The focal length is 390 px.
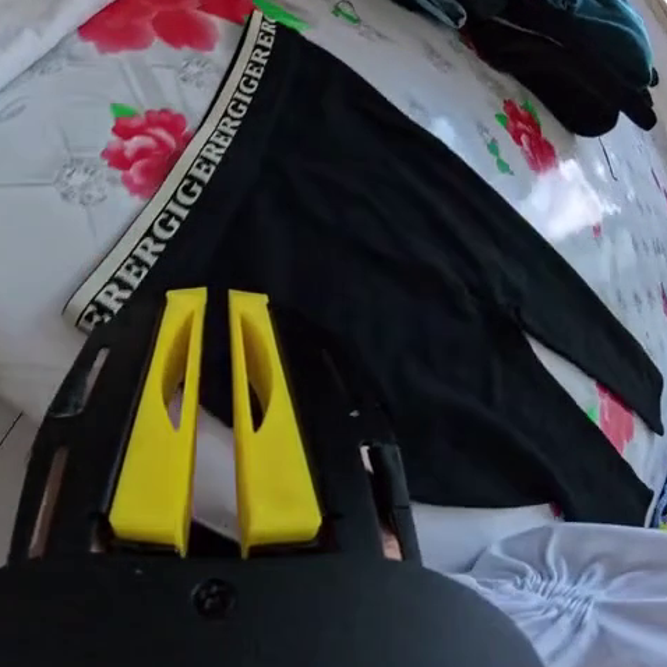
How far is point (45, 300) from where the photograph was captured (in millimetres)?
190

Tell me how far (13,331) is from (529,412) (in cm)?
46.6

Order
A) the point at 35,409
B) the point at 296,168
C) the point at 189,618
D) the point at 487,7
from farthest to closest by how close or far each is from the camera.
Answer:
the point at 487,7
the point at 296,168
the point at 35,409
the point at 189,618

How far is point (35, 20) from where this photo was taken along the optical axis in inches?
7.14

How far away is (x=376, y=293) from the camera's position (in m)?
0.321

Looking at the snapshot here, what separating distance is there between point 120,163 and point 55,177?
1.89 inches

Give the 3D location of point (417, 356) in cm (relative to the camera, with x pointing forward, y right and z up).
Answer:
(33.6, 7.2, -2.0)

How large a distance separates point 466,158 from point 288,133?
10.08 inches

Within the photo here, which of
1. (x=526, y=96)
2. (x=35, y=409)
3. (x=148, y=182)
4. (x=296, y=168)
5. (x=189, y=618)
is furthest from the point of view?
(x=526, y=96)

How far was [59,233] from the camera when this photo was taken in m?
0.197

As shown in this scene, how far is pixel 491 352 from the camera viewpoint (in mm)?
388

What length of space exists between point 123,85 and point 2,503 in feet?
3.574

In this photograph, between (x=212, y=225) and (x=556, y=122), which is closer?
(x=212, y=225)

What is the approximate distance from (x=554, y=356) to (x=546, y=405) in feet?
0.267

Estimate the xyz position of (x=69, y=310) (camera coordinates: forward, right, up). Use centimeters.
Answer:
(19.7, -15.5, 1.1)

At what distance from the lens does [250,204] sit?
0.902 ft

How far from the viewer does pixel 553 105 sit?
665mm

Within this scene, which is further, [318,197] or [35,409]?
[318,197]

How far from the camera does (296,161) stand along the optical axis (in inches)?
12.02

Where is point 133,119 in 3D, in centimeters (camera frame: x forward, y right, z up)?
(23.9, -14.3, 16.1)

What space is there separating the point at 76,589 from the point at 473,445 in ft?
1.176

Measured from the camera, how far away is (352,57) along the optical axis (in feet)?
1.260

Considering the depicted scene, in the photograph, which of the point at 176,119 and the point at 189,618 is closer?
the point at 189,618
